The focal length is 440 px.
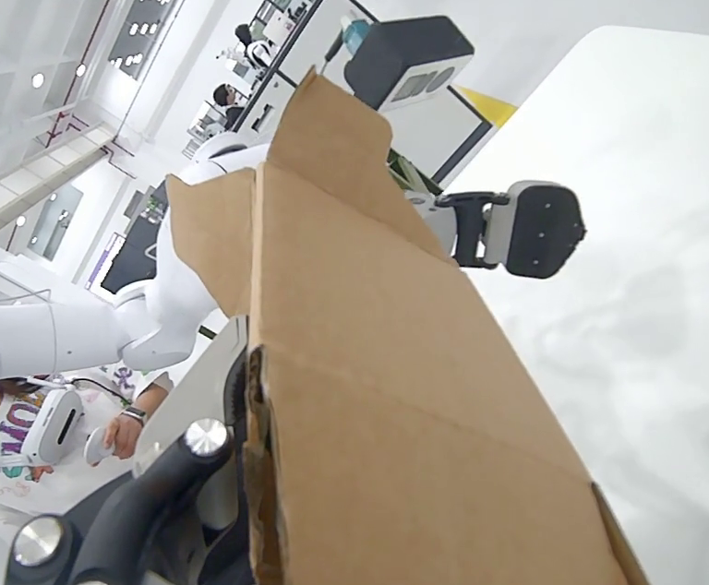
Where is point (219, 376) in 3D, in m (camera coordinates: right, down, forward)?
(-0.031, 0.018, 0.096)

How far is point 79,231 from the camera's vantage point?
5101 mm

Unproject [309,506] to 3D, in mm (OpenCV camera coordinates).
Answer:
(-7, 31, 63)

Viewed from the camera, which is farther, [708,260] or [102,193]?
[102,193]

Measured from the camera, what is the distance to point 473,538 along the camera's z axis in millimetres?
73

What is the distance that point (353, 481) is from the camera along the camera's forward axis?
6.9 cm

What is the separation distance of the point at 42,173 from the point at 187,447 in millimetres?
6709

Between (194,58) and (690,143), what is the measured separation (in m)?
6.063

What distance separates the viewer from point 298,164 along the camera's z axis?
4.97 inches

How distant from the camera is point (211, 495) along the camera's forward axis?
0.247 feet

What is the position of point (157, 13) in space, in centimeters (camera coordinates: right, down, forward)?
(-256.2, -369.9, 539.4)

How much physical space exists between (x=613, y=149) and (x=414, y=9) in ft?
10.722

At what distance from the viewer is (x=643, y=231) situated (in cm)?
37.4

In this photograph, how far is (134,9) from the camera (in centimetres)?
537.1

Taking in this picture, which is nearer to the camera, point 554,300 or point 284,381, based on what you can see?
point 284,381

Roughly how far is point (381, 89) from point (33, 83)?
22.671 feet

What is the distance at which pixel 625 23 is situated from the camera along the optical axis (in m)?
1.395

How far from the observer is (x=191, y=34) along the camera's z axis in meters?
5.205

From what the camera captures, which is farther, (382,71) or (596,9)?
(596,9)

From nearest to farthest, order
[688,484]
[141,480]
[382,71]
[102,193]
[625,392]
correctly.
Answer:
[141,480], [382,71], [688,484], [625,392], [102,193]

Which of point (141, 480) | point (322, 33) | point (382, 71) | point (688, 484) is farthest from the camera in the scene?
point (322, 33)

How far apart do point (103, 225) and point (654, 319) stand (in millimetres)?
5877

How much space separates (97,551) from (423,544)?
48mm
